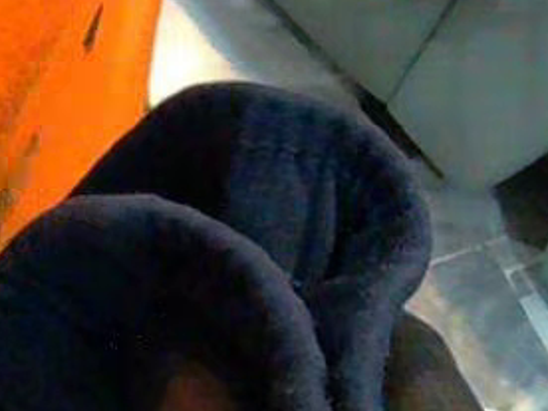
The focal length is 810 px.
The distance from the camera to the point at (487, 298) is 99.7 cm.
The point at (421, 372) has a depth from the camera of 7.3 cm.
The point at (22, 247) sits 8.7 cm from the camera.
